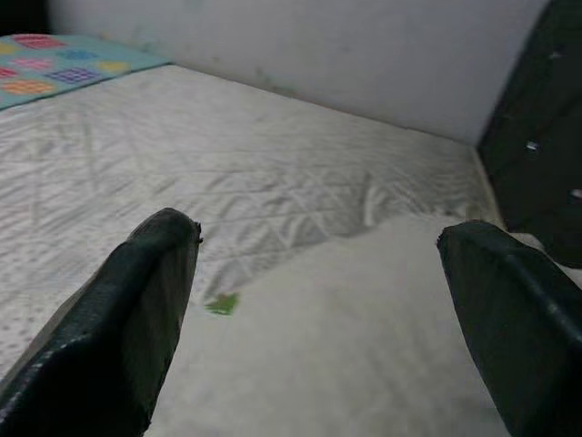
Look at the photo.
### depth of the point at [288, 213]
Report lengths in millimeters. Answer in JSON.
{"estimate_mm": 754}

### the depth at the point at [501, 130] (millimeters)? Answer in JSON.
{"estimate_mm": 1077}

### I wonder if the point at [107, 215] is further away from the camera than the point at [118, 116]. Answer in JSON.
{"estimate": false}

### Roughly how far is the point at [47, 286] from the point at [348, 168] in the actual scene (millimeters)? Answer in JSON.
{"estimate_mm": 703}

